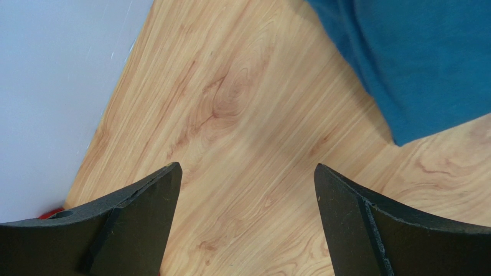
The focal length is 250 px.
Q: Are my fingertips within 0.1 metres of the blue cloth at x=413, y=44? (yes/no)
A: No.
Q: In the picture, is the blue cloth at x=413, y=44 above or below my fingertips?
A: Above.
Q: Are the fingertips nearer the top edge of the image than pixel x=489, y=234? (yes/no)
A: Yes.
